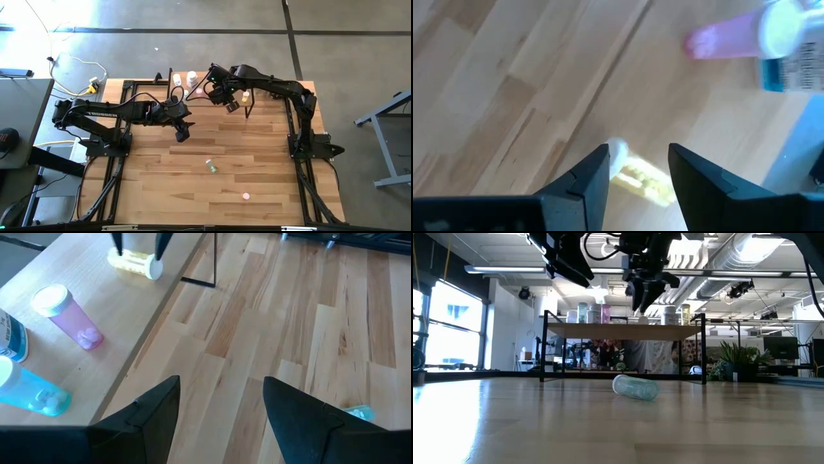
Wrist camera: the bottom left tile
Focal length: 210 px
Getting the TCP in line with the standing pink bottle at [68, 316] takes 12.0 cm left and 2.5 cm up.
